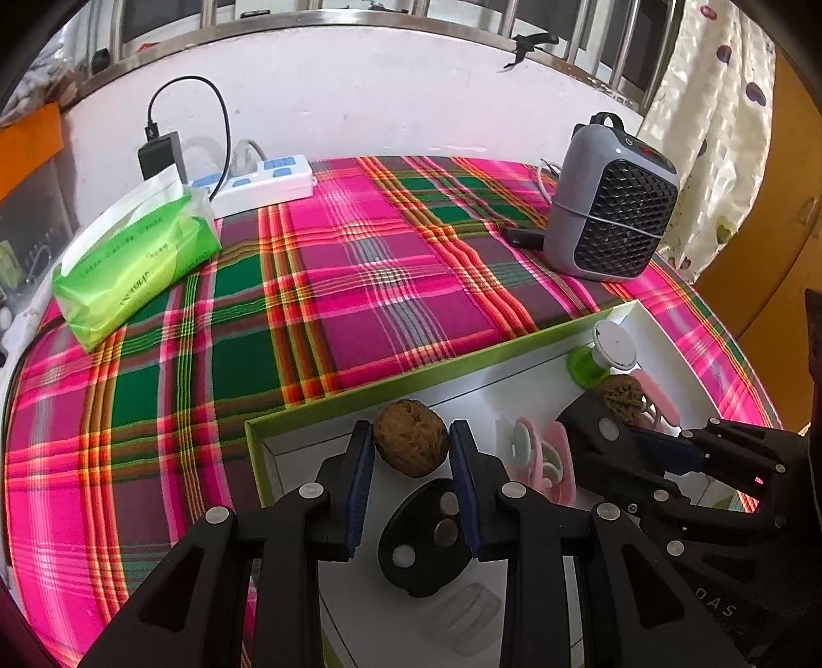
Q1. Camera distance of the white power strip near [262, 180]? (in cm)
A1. 24.3 cm

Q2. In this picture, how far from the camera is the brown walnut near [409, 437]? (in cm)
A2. 10.8 cm

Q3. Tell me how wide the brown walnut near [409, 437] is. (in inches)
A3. 1.2 in

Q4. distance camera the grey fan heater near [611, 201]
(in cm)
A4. 17.8 cm

